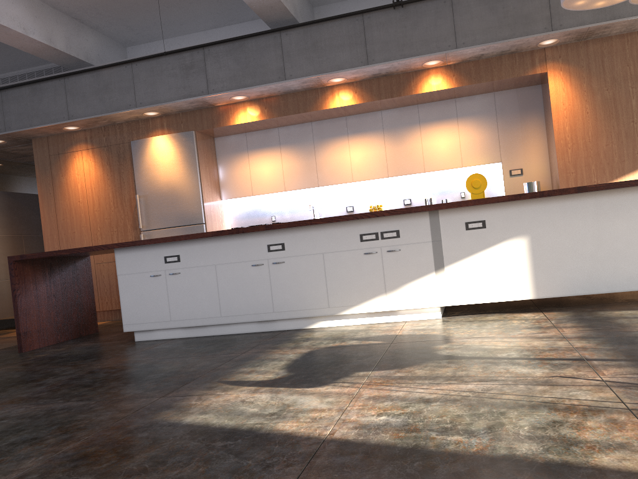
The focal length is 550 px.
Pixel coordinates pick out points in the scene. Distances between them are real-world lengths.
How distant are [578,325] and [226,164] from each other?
5559 millimetres

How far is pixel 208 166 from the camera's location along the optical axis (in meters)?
7.63

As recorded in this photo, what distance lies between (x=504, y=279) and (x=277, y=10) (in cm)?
407

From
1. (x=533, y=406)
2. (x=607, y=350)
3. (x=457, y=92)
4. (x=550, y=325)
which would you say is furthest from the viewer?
(x=457, y=92)

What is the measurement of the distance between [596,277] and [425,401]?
2.61m

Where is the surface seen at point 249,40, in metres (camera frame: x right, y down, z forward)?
(-1.12, -2.53, 6.64)

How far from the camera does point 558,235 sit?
14.5ft

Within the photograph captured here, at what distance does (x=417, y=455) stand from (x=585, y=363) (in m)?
1.32

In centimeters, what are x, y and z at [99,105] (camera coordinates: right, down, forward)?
(-313, -189, 712)

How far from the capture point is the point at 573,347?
3.11 metres

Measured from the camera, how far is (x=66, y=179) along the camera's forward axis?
309 inches

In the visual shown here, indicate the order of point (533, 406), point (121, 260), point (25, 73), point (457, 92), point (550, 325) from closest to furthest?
1. point (533, 406)
2. point (550, 325)
3. point (121, 260)
4. point (457, 92)
5. point (25, 73)

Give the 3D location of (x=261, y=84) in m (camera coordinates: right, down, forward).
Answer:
(-0.98, -2.00, 6.62)

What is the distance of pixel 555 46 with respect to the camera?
20.7 feet

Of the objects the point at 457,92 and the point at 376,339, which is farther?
the point at 457,92

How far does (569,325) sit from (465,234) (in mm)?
1169

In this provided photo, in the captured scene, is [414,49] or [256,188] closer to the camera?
[414,49]

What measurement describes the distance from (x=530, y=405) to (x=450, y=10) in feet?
16.8

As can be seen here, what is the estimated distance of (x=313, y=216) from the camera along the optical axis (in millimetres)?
7732

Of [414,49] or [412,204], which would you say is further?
[412,204]

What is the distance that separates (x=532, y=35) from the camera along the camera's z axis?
19.4 feet

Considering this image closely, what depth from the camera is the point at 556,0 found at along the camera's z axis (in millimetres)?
5854

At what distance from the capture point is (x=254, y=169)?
25.5ft
